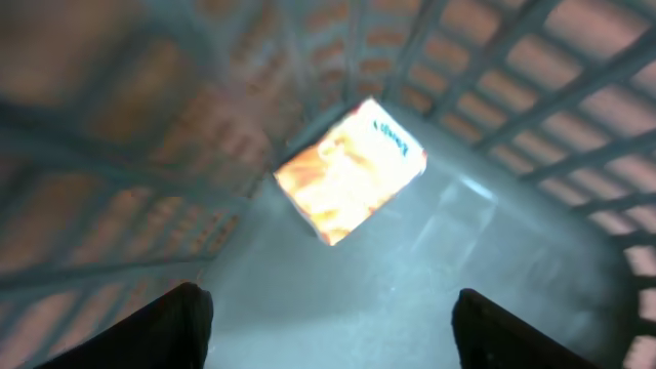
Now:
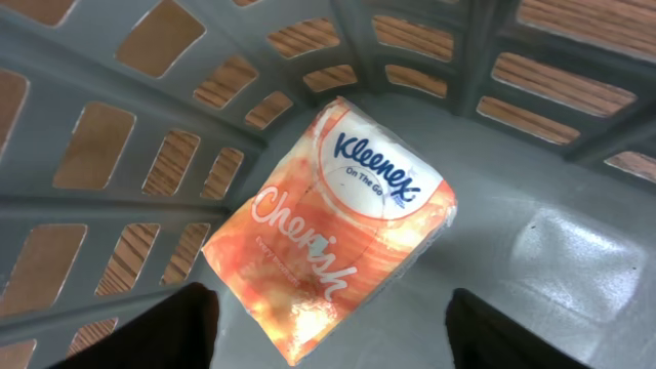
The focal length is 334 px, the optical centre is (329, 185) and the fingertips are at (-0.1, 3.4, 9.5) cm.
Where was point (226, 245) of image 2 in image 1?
[297, 171]
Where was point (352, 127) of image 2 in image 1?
[379, 114]
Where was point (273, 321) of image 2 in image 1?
[323, 220]
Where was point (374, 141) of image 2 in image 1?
[390, 124]
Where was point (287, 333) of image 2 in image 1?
[331, 227]
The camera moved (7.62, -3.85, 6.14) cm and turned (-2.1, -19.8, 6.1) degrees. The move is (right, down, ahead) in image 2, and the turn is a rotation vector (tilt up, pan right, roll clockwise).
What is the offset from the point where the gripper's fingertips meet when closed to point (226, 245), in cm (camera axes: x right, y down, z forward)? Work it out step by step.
Match in image 1: (297, 171)
Lens distortion: small
Without the rotation = (297, 171) rotated by (2.1, 19.8, -6.1) degrees = (412, 155)
Disparity in x = 412 - 226 = 186 px
Pixels from centre = 412 - 329 = 83 px
Depth = (focal length × move right - pixels from centre × move ahead) / disparity = (334 × 7.62 - 83 × 6.14) / 186 = (2545.08 - 509.62) / 186 = 2035.46 / 186 = 10.9 cm
Right of the camera = (x - centre x) × depth / focal length = (226 - 329) × 10.9 / 334 = -3.4 cm
Down from the camera = (y - centre y) × depth / focal length = (245 - 185) × 10.9 / 334 = 2.0 cm
From the fingertips = (right, down, depth) - fingertips = (-3.4, 2.0, 10.9) - (-0.1, 3.4, 9.5) = (-3.3, -1.4, 1.4) cm
Would the fingertips close on that exact spot? no
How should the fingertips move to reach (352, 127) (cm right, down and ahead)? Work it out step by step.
Match in image 1: (379, 114)
Lens distortion: small
Without the rotation = (379, 114) rotated by (2.1, 19.8, -6.1) degrees = (500, 79)
Disparity in x = 500 - 352 = 148 px
Pixels from centre = 500 - 329 = 171 px
Depth = (focal length × move right - pixels from centre × move ahead) / disparity = (334 × 7.62 - 171 × 6.14) / 148 = (2545.08 - 1049.94) / 148 = 1495.14 / 148 = 10.1 cm
Right of the camera = (x - centre x) × depth / focal length = (352 - 329) × 10.1 / 334 = 0.7 cm
Down from the camera = (y - centre y) × depth / focal length = (127 - 185) × 10.1 / 334 = -1.8 cm
From the fingertips = (right, down, depth) - fingertips = (0.7, -1.8, 10.1) - (-0.1, 3.4, 9.5) = (0.8, -5.2, 0.6) cm
Would the fingertips close on that exact spot? no
